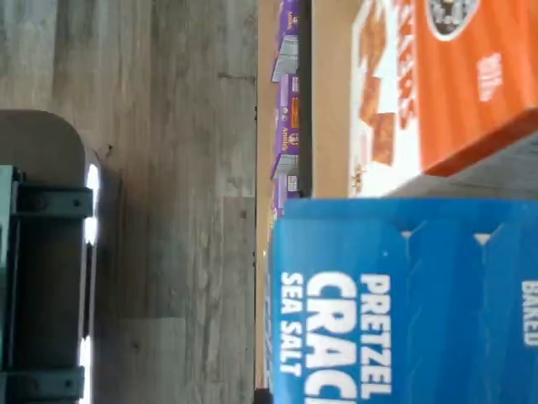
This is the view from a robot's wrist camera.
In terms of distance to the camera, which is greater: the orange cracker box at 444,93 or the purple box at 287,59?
the purple box
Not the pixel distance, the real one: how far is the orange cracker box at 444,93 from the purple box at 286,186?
roughly 61.6 cm
